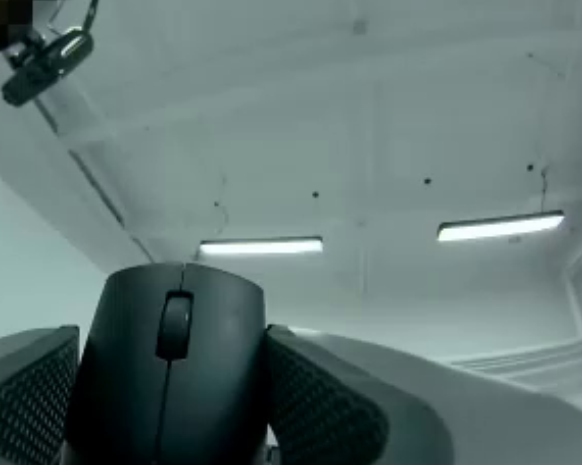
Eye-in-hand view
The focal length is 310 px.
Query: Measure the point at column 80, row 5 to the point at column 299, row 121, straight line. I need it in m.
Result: 2.06
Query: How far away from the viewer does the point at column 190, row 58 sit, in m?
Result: 2.07
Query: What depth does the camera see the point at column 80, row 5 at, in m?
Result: 1.56
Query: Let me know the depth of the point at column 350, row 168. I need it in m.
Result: 3.00
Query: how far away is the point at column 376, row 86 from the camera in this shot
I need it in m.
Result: 2.34
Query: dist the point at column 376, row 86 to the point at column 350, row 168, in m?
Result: 0.84
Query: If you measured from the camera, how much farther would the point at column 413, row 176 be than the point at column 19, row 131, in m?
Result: 1.16
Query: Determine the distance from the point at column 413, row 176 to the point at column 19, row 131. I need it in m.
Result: 3.79
